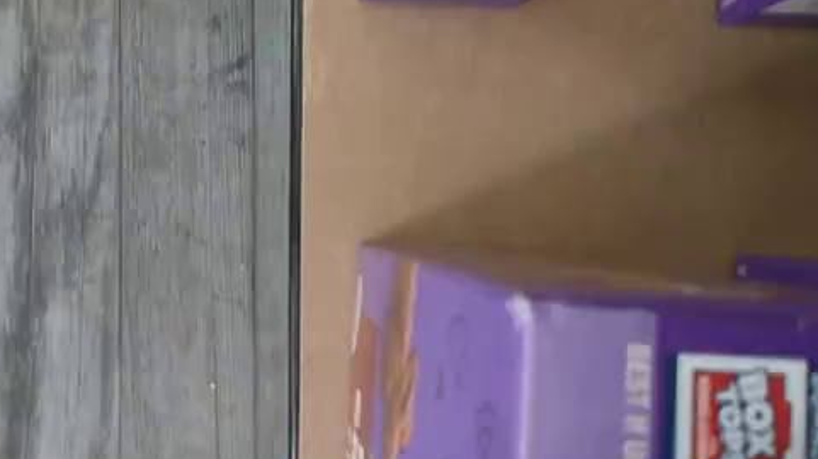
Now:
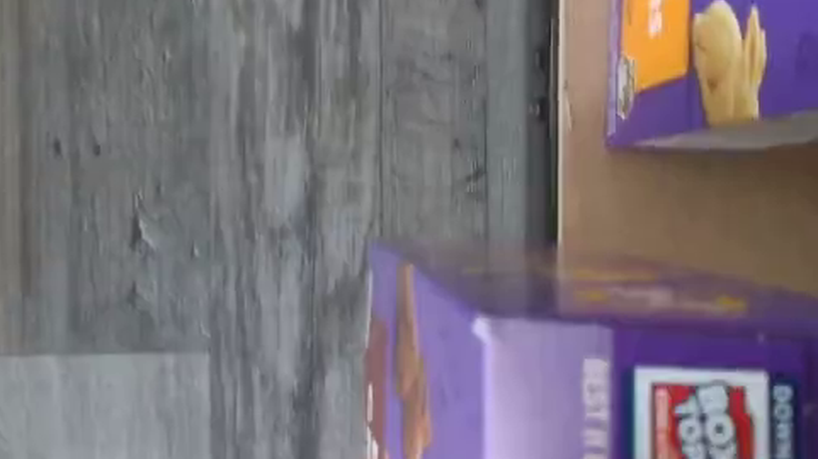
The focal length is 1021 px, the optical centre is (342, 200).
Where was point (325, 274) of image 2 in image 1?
[48, 183]
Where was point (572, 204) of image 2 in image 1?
[316, 72]
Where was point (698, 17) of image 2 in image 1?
out of view
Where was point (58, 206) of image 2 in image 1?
out of view
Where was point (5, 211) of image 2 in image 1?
out of view
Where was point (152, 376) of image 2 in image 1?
out of view
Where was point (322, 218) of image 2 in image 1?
[43, 112]
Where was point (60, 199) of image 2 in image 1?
out of view
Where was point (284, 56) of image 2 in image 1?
out of view
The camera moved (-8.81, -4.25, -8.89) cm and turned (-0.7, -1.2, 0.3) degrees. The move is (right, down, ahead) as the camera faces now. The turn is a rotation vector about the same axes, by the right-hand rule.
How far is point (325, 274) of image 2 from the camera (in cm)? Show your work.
Same point in image 1: (48, 183)
Lens distortion: small
Without the rotation = (48, 183) rotated by (0.7, 1.2, -0.3) degrees = (71, 172)
Disparity in x = 71 - 325 = -254 px
Pixels from centre = 71 - 342 = -271 px
Depth = (focal length · move right - pixels from centre · move ahead) / disparity = (1021 · (-8.81) - (-271) · (-8.89)) / (-254) = (-8995.01 - 2409.19) / (-254) = -11404.2 / (-254) = 44.9 cm
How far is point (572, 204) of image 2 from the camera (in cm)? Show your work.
Same point in image 1: (316, 72)
Lens distortion: small
Without the rotation = (316, 72) rotated by (0.7, 1.2, -0.3) degrees = (337, 59)
Disparity in x = 337 - 572 = -235 px
Pixels from centre = 337 - 342 = -5 px
Depth = (focal length · move right - pixels from centre · move ahead) / disparity = (1021 · (-8.81) - (-5) · (-8.89)) / (-235) = (-8995.01 - 44.45) / (-235) = -9039.46 / (-235) = 38.5 cm
